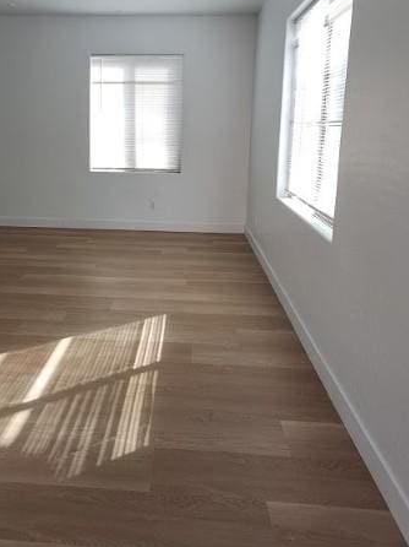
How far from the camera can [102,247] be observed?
447cm

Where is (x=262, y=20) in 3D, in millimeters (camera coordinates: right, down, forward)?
(664, -2856, 4039)

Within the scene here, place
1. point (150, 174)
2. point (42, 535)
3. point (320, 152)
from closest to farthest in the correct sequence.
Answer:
point (42, 535), point (320, 152), point (150, 174)

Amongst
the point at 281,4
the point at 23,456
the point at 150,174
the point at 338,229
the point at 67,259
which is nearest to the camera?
the point at 23,456

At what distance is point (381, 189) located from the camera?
1.67 m

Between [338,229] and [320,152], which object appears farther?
[320,152]

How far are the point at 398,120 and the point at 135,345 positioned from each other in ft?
6.36

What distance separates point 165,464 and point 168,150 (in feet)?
12.8

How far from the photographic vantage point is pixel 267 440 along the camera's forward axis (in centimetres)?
200

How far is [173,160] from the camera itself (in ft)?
16.2

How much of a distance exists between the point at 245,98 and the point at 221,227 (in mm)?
1706

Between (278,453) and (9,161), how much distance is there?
468cm

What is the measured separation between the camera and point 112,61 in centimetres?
446

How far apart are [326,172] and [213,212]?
9.02ft

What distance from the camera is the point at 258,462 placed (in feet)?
6.18

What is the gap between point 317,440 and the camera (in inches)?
80.1

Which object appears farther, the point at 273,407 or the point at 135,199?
the point at 135,199

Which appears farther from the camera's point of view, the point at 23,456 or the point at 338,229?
the point at 338,229

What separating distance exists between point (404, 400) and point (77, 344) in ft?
5.98

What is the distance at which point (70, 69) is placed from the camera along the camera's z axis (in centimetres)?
442

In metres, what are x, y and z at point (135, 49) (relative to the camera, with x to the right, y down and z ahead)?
(-0.87, -2.82, 4.40)

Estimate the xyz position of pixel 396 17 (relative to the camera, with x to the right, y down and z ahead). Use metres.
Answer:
(0.75, -1.00, 1.46)

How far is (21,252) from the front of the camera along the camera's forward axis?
4173 millimetres
